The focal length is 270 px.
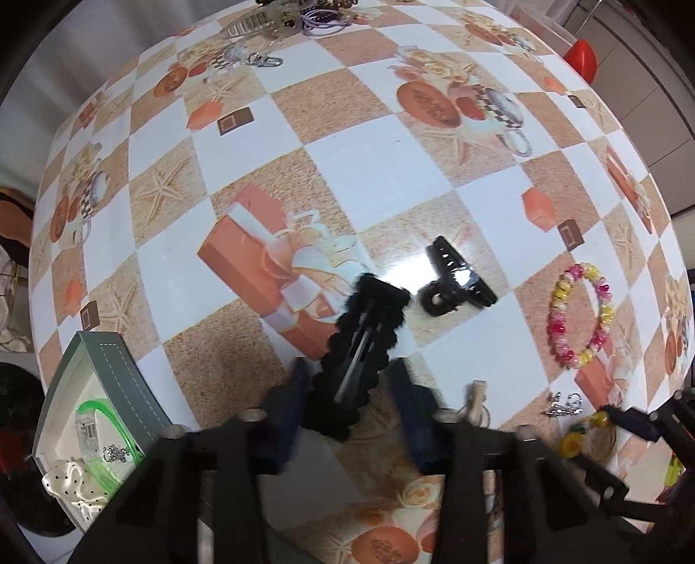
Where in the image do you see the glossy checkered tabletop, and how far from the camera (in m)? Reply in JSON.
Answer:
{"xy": [369, 165], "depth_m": 0.138}

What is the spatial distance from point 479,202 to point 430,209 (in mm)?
33

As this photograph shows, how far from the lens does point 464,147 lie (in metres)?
0.141

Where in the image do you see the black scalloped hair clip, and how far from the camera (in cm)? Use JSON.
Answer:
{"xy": [359, 347], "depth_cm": 12.1}

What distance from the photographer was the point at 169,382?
0.122 metres

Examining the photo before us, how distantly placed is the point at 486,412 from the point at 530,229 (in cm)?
11.2

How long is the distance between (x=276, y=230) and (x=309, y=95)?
0.348ft

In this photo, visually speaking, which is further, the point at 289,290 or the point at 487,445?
the point at 289,290

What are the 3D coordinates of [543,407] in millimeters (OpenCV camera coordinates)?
(118, 68, 122)

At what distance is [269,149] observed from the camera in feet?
0.458

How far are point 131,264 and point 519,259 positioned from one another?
0.786ft

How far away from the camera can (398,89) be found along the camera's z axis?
0.483 feet

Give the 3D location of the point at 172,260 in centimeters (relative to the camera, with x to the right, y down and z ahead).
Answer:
(-10.4, -2.1, 13.1)

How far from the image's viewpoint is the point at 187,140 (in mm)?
141

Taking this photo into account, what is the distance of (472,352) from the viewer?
127 mm

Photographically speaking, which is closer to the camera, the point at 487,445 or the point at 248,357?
the point at 487,445

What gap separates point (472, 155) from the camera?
0.140 metres

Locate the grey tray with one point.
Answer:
[111,369]

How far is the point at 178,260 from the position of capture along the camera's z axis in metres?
0.131
